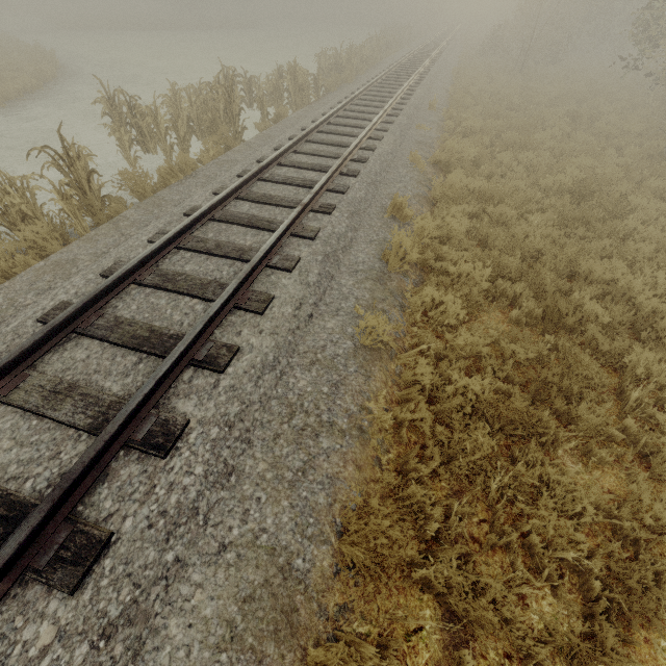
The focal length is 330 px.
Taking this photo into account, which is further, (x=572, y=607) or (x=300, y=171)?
(x=300, y=171)

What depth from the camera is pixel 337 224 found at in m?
6.12

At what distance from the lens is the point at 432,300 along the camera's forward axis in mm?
5348

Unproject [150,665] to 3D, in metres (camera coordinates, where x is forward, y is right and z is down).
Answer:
(2.15, -1.18, 2.15)

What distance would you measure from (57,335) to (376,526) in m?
3.97

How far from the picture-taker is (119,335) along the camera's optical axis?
153 inches

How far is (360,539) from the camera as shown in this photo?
8.54ft

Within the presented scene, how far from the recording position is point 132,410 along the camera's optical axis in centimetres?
302

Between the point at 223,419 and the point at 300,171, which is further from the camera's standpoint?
the point at 300,171

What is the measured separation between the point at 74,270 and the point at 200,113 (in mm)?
8569

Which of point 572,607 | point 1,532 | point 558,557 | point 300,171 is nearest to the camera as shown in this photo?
point 1,532

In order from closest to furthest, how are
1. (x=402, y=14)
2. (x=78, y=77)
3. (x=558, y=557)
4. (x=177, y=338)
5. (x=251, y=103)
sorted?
1. (x=558, y=557)
2. (x=177, y=338)
3. (x=251, y=103)
4. (x=78, y=77)
5. (x=402, y=14)

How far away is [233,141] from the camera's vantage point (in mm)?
9906

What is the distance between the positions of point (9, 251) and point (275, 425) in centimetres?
585

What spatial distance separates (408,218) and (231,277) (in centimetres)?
368

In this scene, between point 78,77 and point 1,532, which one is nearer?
point 1,532

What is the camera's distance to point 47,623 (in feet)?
7.09

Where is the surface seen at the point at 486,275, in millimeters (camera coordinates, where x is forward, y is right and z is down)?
(5336, 2460, -925)

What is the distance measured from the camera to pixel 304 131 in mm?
9273

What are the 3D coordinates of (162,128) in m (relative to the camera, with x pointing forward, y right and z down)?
(9.20, -4.70, -5.65)

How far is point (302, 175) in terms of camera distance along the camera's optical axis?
25.1 feet

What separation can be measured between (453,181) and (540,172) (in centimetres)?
356
